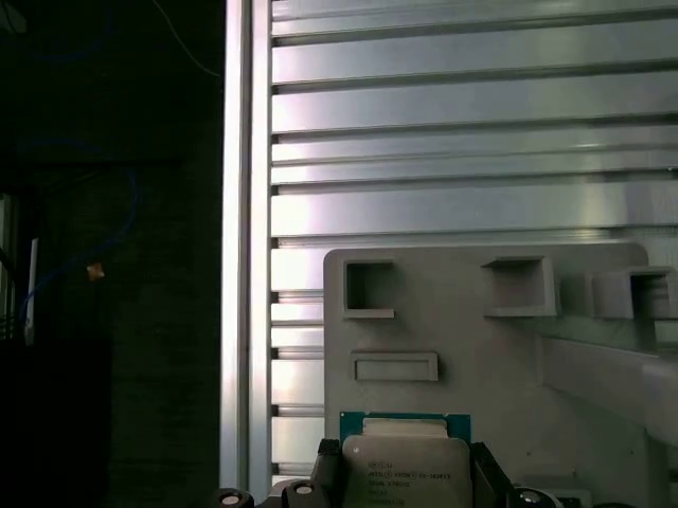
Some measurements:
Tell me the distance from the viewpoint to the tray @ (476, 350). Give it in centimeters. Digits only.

28.9

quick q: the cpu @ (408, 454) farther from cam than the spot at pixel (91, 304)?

No

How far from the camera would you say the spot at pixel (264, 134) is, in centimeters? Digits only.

31.1

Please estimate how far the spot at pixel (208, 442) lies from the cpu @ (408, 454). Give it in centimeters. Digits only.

121.5

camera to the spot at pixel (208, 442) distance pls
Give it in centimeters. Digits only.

119.1

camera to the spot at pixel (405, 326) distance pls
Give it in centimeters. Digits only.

29.1

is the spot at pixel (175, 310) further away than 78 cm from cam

Yes

